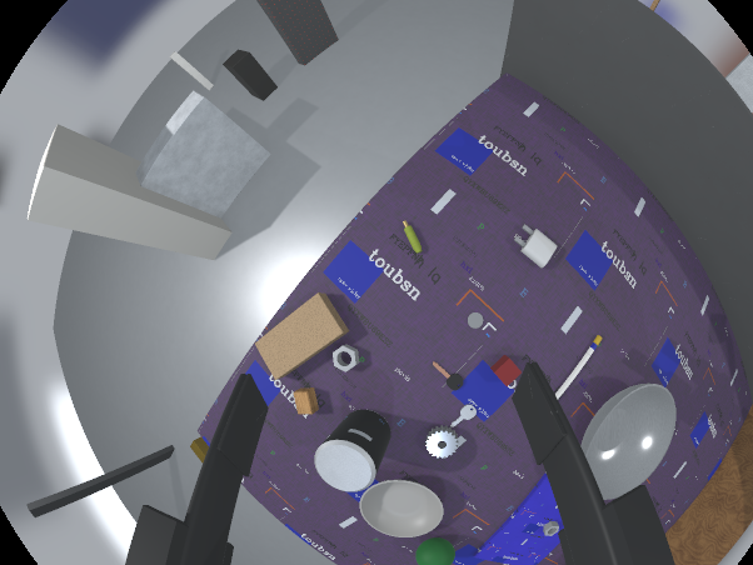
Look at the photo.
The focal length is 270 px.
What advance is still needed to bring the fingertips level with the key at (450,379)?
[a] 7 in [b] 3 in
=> a
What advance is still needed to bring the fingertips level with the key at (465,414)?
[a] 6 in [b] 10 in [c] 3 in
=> a
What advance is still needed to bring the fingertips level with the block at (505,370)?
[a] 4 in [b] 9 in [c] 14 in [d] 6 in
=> d
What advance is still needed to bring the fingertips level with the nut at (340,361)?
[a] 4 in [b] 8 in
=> b
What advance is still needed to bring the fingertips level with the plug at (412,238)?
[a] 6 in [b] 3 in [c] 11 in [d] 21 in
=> c
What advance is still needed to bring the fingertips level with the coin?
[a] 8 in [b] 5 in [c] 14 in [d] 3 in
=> a
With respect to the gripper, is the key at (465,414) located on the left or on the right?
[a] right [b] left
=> a
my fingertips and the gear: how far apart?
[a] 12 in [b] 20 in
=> a
